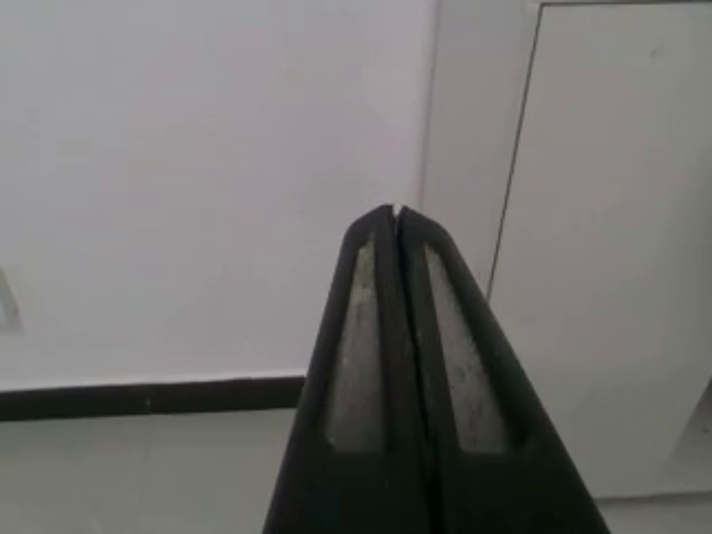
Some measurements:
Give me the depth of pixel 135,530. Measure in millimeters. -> 977
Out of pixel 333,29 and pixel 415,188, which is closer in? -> pixel 333,29
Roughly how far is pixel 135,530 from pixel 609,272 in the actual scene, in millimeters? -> 723
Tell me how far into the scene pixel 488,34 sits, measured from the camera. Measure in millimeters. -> 542
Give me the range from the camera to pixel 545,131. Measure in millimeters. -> 504
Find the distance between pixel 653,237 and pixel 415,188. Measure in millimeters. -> 342
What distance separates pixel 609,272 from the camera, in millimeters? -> 606
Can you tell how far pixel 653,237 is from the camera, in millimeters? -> 584
